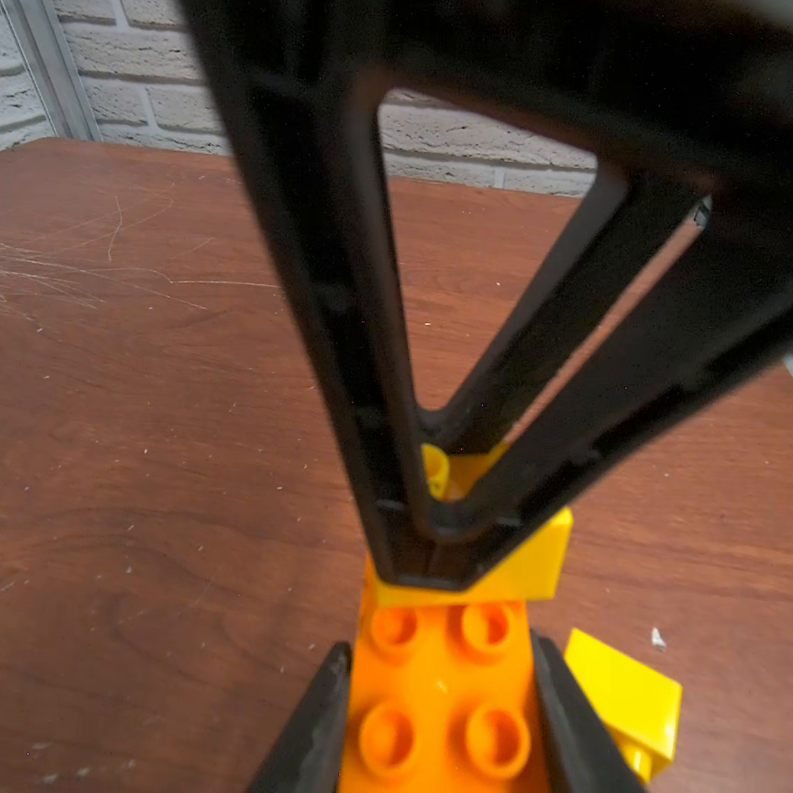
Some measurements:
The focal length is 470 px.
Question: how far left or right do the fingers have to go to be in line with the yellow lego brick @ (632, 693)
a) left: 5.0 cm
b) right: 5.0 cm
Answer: b

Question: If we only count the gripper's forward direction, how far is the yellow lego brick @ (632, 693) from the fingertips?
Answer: 1.4 cm

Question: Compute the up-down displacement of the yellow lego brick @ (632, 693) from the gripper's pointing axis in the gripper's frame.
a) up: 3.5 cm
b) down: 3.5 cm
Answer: b

